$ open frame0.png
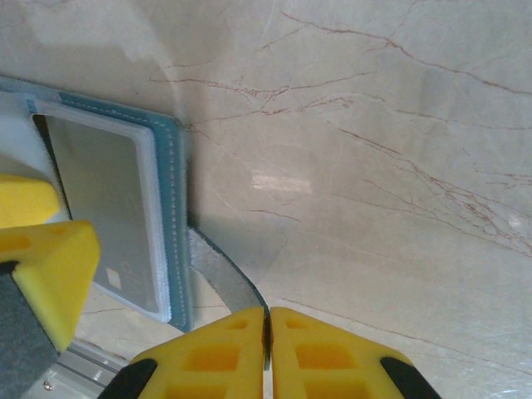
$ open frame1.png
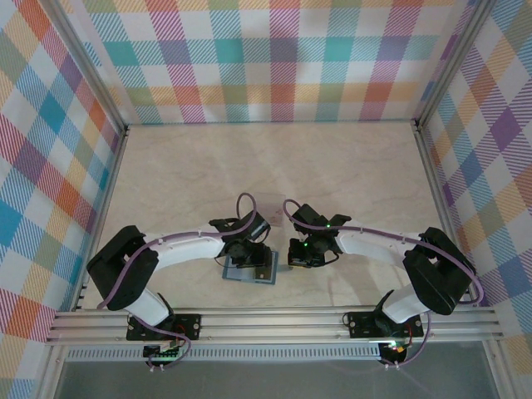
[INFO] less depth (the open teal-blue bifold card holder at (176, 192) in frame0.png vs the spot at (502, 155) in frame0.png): The spot at (502, 155) in frame0.png.
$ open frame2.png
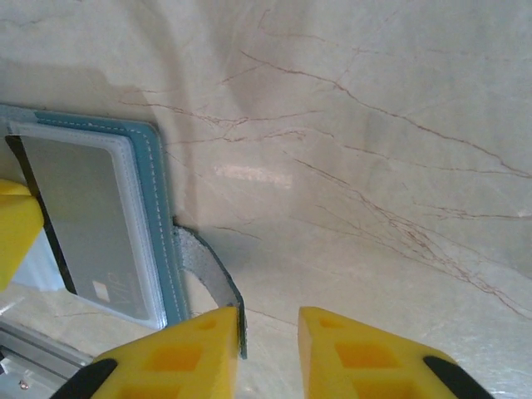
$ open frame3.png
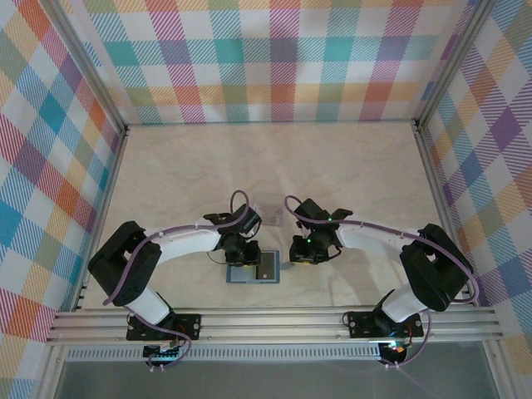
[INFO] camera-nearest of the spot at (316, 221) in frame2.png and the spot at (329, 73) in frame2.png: The spot at (329, 73) in frame2.png.
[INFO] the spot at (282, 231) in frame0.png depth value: 11 centimetres.
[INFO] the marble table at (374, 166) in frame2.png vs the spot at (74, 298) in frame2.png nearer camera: The marble table at (374, 166) in frame2.png.
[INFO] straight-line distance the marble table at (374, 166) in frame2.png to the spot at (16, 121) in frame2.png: 14 centimetres.
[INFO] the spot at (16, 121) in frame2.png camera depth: 13 centimetres.
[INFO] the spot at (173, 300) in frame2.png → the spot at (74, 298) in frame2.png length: 9 centimetres.
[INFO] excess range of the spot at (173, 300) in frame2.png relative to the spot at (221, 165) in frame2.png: 4 centimetres.
